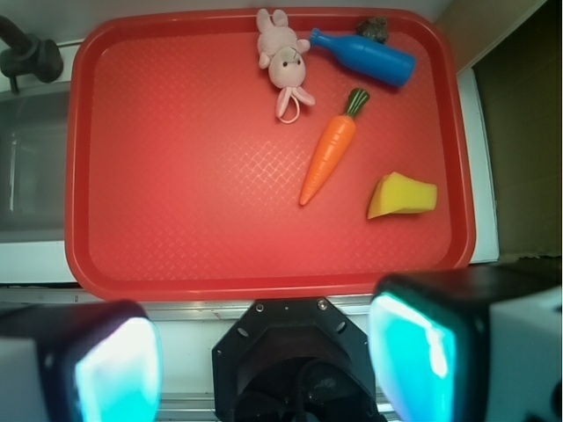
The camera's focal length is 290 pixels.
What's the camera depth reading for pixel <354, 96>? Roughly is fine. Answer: 27 cm
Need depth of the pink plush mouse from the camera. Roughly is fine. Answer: 26 cm
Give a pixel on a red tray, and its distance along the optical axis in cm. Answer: <176, 286>, 27 cm
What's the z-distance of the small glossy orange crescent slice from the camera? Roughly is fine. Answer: I can't spot any small glossy orange crescent slice.
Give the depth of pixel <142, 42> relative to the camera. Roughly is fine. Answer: 29 cm
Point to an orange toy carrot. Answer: <330, 156>
